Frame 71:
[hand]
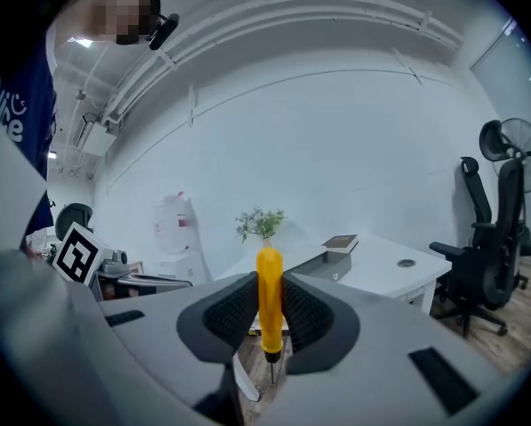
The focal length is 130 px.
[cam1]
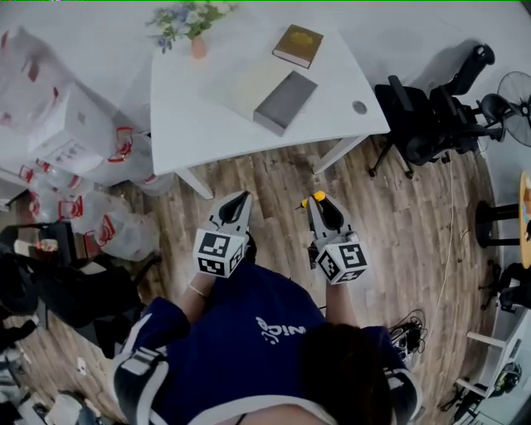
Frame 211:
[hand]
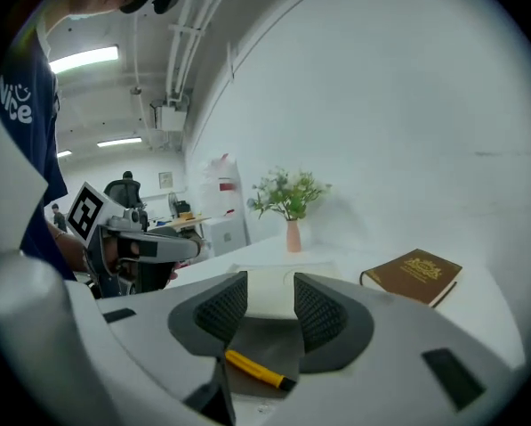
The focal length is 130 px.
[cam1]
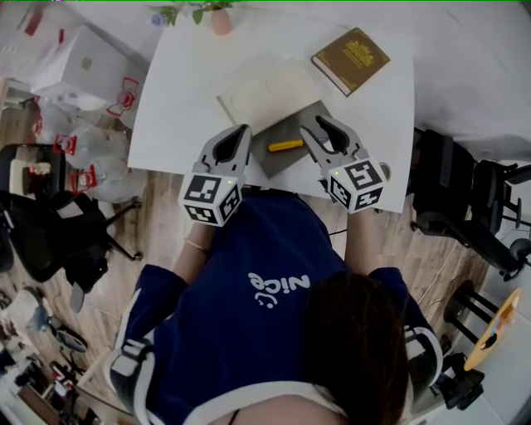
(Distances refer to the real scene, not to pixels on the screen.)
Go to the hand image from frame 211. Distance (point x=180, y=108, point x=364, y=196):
147.8 inches
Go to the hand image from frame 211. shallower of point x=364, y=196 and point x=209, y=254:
point x=364, y=196
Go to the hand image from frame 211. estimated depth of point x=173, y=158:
160.7 inches
